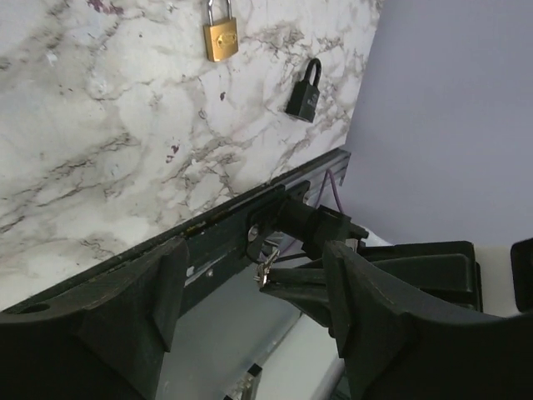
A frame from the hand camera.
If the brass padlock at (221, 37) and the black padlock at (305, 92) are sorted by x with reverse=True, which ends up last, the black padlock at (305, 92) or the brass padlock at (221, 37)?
the brass padlock
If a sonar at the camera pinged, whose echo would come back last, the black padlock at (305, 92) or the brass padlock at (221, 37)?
the black padlock
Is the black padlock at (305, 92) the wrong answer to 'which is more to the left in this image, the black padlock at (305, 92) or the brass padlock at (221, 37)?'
yes
